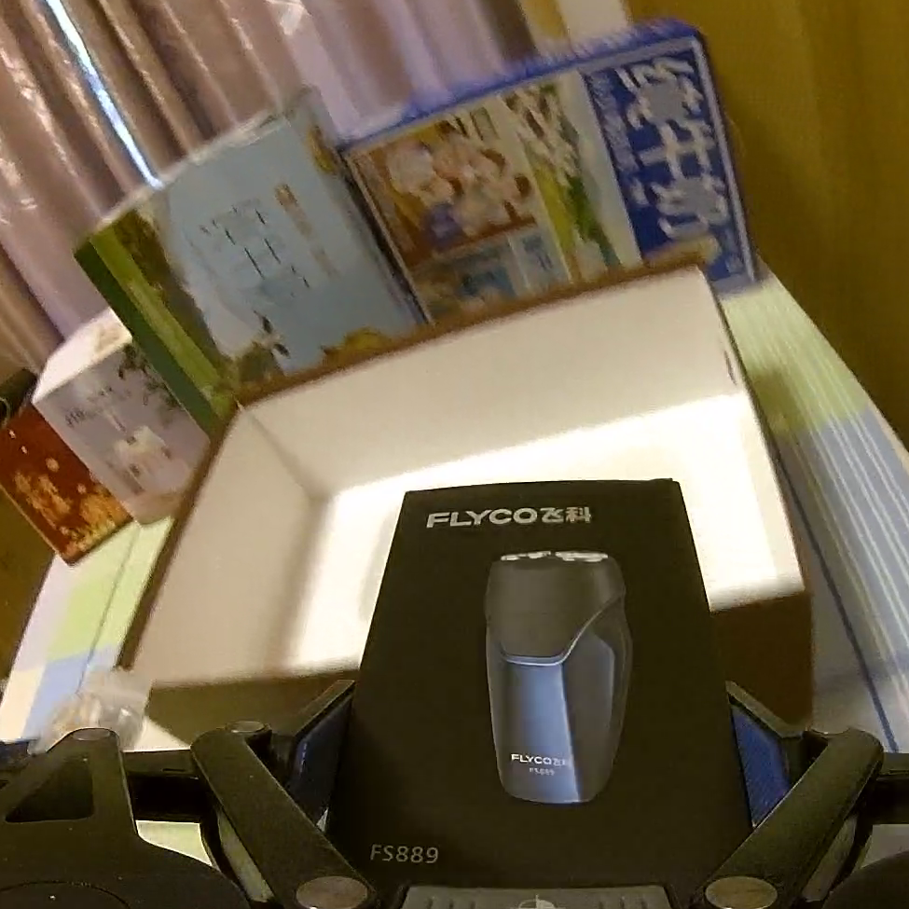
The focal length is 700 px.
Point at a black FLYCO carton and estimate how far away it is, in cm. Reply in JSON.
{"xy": [539, 707], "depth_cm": 10.3}
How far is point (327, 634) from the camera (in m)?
0.451
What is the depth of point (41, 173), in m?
1.065
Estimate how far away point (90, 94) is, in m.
0.974
